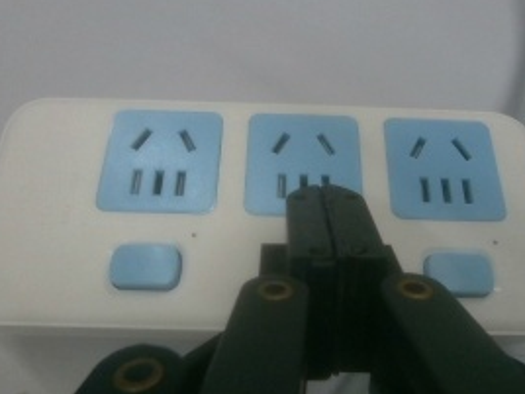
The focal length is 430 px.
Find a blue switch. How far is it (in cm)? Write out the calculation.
Pixel: (147, 265)
Opposite edges: (110, 267), (181, 267)
Size in pixels = 181 - 110 = 71 px
Real size ≈ 1.8 cm
Distance from the camera = focal length · real size / size in pixels = 430 · 1.8 / 71 = 10.9 cm
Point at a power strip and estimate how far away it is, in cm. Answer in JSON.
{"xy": [130, 216], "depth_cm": 11.8}
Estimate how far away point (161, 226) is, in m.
0.117
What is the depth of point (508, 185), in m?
0.126
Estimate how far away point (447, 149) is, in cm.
13.0
